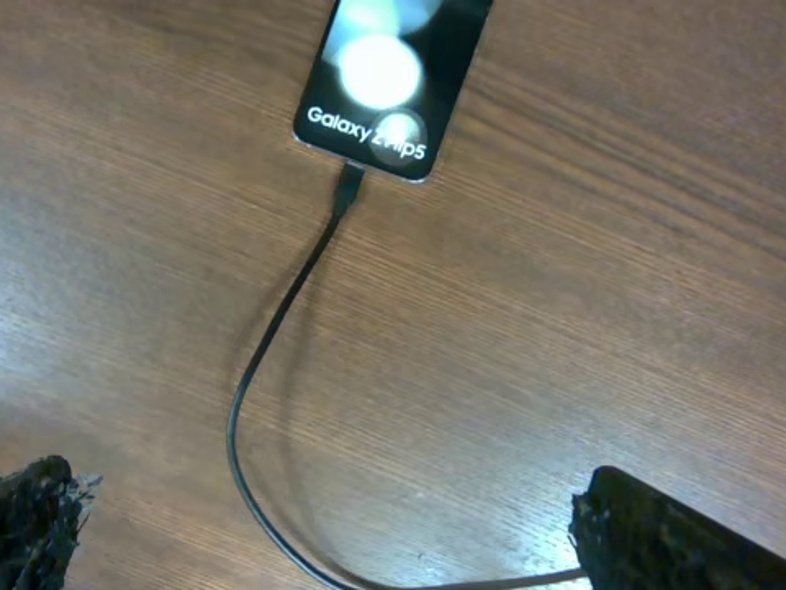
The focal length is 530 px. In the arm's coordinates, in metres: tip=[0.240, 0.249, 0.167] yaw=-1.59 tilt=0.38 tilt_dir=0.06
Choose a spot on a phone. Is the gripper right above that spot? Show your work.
Phone: at (398, 43)
Going straight down, the gripper lands at: (345, 343)
Gap right in the image ≈ 0.025 m
Gap up in the image ≈ 0.149 m
Image right, in the arm's axes = (cos(yaw), sin(yaw)) = (cos(-1.59), sin(-1.59)) = (-0.019, -1.000)
Image up, in the arm's axes = (-sin(yaw), cos(yaw)) = (1.000, -0.019)
Move = gap right × image right + gap up × image up = 0.025 × (-0.019, -1.000) + 0.149 × (1.000, -0.019) = (0.149, -0.028) m
Goal = tip + move = (0.240, 0.249) + (0.149, -0.028) = (0.389, 0.221) m
Distance to move = √(0.149² + (-0.028)²) = 0.152 m
Lined up (within 0.02 m)? 0.152 ≥ 0.02, so no
